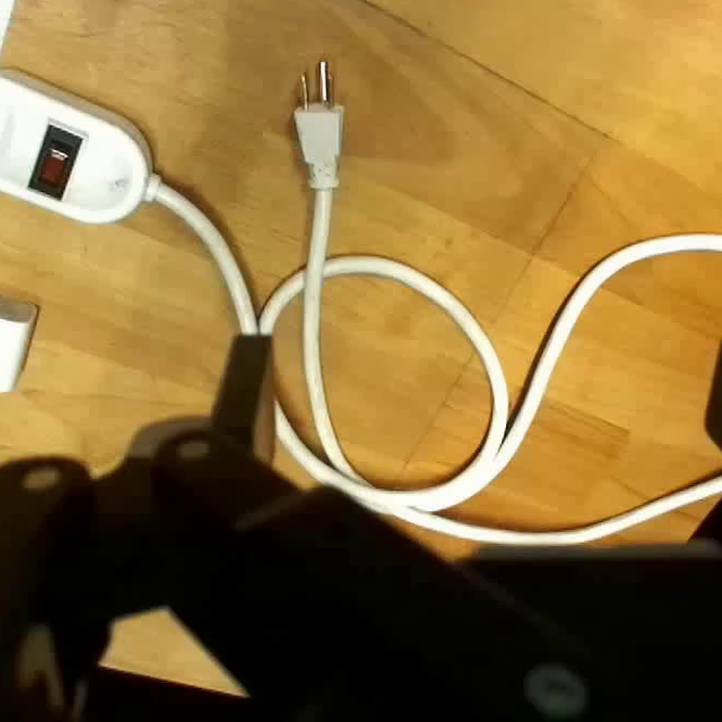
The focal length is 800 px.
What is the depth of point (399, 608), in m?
0.080
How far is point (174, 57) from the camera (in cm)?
37.4
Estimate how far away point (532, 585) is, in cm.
9.2
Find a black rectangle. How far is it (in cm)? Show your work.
Location: (61, 144)
Endpoints: (44, 194), (65, 131)
Apparent size = √((65 - 44)² + (194 - 131)²) = 66 px
Real size ≈ 3.0 cm
Depth = focal length × real size / apparent size = 800 × 3.0 / 66 = 36.4 cm
